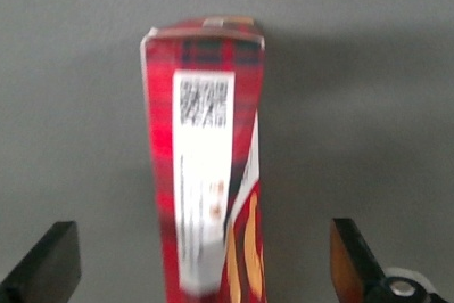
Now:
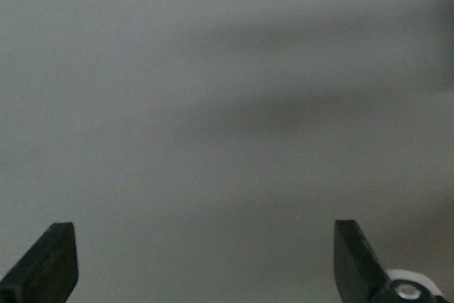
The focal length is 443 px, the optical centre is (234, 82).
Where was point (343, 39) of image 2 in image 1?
out of view
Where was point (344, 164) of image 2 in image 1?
out of view
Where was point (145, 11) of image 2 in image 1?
[150, 179]
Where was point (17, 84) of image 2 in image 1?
out of view
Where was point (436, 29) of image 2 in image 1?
out of view
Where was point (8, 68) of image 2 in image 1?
out of view
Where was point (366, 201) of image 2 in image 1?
out of view
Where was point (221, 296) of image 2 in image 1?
out of view
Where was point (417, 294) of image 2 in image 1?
on the gripper
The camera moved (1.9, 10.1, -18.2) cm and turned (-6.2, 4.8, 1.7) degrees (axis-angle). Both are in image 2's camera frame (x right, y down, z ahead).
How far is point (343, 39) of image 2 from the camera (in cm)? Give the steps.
Match in image 1: out of view, so can't triangulate
Depth by eye ≈ 46.4 cm
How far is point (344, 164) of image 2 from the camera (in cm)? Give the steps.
Match in image 1: out of view, so can't triangulate
Depth by eye ≈ 50.8 cm
